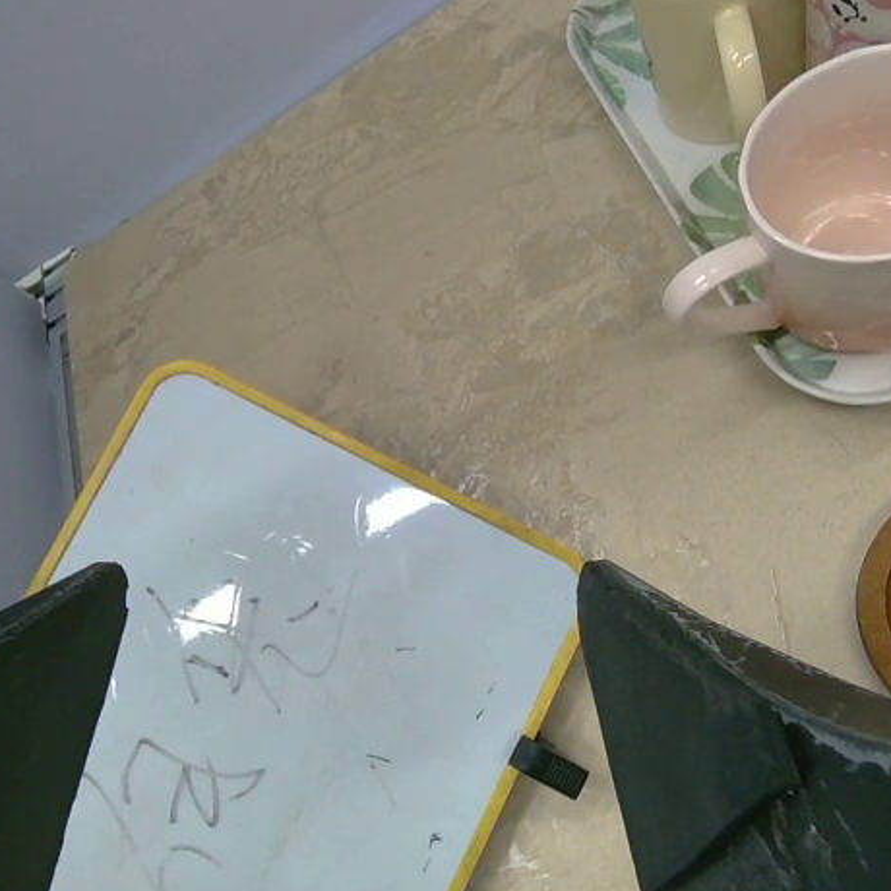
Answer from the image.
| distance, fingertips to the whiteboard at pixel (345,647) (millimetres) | 171 |
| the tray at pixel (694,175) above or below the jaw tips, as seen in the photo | above |
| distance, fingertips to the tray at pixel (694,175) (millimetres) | 333 |
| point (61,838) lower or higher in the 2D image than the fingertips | lower |
